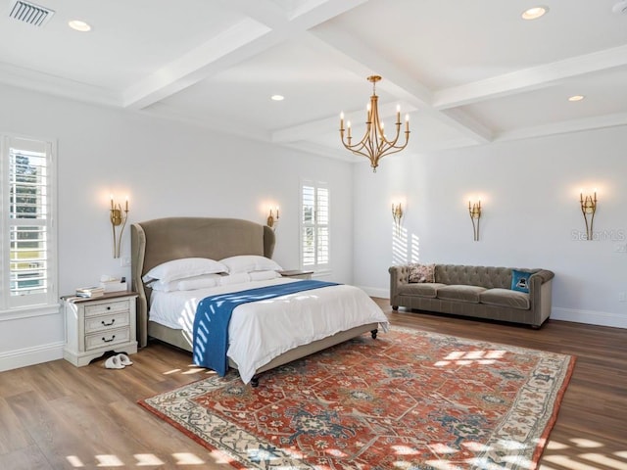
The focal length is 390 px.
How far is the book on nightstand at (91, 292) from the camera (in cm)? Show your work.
Edges: (76, 293), (104, 291)
True span ~ 30.2 cm
Apparent span = sqrt((104 - 76)**2 + (293 - 291)**2) = 28 px
Distance = focal length * true span / apparent span = 390 * 30.2 / 28 = 420.6 cm
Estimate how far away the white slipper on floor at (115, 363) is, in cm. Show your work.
Edges: (104, 366), (125, 366)
True span ~ 21.8 cm
Apparent span = 125 - 104 = 21 px
Distance = focal length * true span / apparent span = 390 * 21.8 / 21 = 404.9 cm
